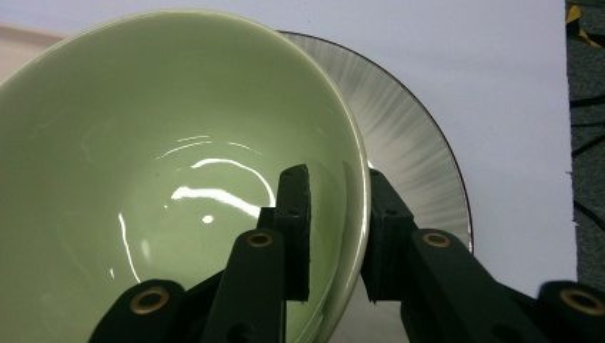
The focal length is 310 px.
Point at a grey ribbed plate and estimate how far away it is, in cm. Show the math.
Position in the image: (410, 153)
Edges: (337, 45), (472, 245)
Size in pixels = sqrt((472 - 337)^2 + (245 - 45)^2) = 241 px
Actual size ≈ 10.1 cm
Depth = focal length * actual size / size in pixels = 310 * 10.1 / 241 = 13.0 cm
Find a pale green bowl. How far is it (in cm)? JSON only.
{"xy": [163, 113], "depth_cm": 11.6}
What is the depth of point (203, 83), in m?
0.11
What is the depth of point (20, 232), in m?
0.09
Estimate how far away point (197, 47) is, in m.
0.10
